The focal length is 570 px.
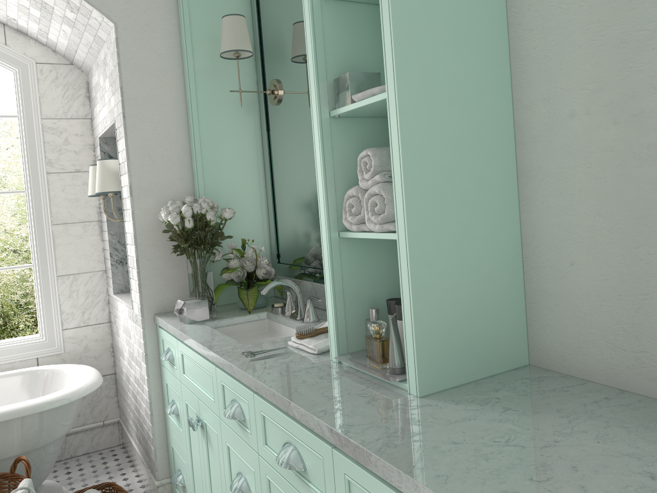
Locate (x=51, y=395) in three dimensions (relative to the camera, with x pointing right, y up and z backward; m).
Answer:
(-1.51, -0.94, -3.10)

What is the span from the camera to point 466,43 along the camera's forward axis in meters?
1.66

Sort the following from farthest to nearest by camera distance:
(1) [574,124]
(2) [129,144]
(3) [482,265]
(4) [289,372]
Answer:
(2) [129,144] → (4) [289,372] → (3) [482,265] → (1) [574,124]

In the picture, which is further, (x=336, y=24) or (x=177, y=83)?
(x=177, y=83)

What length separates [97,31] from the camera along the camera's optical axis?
130 inches

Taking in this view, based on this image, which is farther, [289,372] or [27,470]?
[27,470]

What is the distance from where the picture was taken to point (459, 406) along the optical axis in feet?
4.90

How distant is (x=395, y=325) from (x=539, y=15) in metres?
1.00

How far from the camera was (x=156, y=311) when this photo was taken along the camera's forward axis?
3.19 metres

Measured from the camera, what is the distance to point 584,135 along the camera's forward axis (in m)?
1.55

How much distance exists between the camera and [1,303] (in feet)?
27.2

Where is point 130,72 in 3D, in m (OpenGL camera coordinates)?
(-1.09, 0.82, -3.12)

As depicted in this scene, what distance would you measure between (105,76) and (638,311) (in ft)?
10.3

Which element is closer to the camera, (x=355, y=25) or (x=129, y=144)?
(x=355, y=25)

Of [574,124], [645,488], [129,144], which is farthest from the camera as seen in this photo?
[129,144]

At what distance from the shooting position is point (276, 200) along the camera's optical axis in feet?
11.0

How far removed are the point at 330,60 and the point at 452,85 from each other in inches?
19.7

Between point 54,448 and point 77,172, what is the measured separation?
187cm

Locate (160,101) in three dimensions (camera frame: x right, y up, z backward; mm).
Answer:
(-947, 683, -3197)

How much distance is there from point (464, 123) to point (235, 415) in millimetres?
1278

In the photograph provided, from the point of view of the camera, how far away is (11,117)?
12.9 feet

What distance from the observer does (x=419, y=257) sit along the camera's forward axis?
158cm

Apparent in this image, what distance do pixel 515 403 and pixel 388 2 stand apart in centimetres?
112
